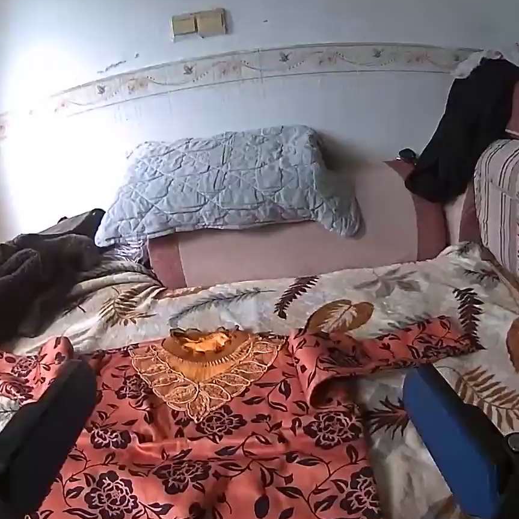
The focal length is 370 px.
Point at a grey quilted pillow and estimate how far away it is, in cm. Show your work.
Position in the image: (265, 175)
Endpoints: (120, 189), (343, 179)
Size in pixels = √((343 − 120)² + (189 − 179)²) = 223 px
Actual size ≈ 57.9 cm
Depth = focal length × actual size / size in pixels = 370 × 57.9 / 223 = 96.1 cm
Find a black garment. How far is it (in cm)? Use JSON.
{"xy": [476, 116], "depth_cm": 78.6}
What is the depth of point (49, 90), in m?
1.080
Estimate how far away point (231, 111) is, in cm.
110.8
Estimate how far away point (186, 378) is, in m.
0.601
